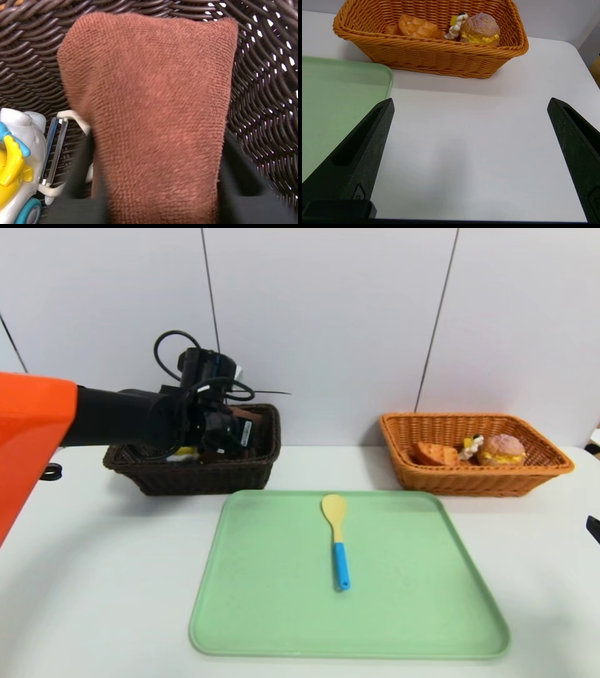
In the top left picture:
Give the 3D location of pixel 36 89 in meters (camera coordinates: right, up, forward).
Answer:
(-0.083, 0.017, 0.191)

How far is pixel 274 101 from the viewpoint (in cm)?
15.0

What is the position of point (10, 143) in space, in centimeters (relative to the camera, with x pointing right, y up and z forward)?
(-8.0, -1.8, 14.6)

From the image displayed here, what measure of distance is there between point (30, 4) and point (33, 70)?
0.162ft

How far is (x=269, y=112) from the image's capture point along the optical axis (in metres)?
0.15

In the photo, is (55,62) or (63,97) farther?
(63,97)

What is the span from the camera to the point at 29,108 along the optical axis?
0.676 feet

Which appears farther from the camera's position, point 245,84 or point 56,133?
point 56,133

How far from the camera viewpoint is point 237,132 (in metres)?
0.19

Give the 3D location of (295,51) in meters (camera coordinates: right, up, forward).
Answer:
(0.070, 0.029, 0.133)

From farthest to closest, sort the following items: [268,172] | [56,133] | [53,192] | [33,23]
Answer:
[56,133] > [53,192] > [268,172] > [33,23]

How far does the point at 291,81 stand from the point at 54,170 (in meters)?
0.17

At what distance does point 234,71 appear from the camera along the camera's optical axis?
17.8 centimetres

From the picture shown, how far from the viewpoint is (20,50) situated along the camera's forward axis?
15.8 centimetres

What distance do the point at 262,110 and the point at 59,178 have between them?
150 mm

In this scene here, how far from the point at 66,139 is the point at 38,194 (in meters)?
0.05

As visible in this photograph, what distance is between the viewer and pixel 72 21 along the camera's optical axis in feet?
0.49

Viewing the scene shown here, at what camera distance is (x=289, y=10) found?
13.2 cm

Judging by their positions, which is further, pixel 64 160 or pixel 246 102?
pixel 64 160

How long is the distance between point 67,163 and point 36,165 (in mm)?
29

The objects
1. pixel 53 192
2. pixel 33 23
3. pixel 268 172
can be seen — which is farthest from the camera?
pixel 53 192

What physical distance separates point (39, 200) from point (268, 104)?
0.16 m

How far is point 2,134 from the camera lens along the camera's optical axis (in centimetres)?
14.9
